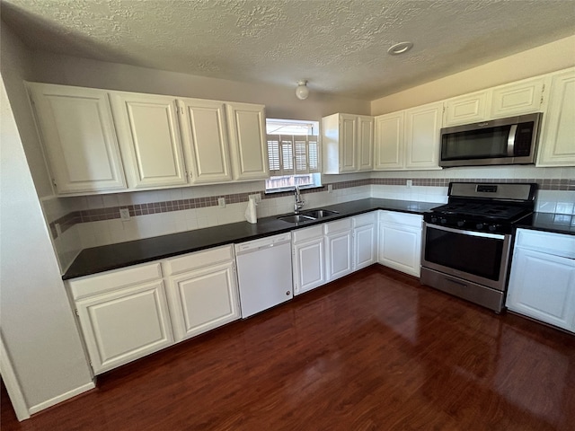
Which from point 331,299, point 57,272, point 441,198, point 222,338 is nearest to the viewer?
point 57,272

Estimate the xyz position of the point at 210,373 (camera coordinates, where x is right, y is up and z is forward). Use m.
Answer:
(-0.60, -1.23, 1.86)

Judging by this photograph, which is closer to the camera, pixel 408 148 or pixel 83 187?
pixel 83 187

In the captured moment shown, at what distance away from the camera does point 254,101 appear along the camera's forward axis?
111 inches

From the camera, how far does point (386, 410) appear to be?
4.91ft

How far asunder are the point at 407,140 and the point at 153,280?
3.38 meters

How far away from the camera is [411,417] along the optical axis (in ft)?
4.73

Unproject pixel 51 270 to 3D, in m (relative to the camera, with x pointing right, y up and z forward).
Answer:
(-1.55, -0.36, 1.56)

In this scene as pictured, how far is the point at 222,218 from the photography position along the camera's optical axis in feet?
9.03

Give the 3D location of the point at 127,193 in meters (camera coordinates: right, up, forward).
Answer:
(-1.52, 0.21, 2.26)

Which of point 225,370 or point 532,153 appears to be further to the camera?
point 532,153

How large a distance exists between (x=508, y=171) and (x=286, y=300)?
288cm

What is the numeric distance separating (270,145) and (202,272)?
165 centimetres

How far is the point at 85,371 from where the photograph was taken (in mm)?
1736

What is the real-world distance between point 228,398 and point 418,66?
11.6 ft

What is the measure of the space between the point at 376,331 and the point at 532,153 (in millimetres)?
2219

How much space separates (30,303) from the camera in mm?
1533

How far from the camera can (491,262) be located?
235cm

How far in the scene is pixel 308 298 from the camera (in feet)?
9.23

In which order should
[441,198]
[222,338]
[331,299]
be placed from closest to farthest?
[222,338], [331,299], [441,198]

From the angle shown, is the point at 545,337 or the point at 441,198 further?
the point at 441,198

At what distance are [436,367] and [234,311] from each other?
5.75ft

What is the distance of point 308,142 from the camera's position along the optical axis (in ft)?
10.6
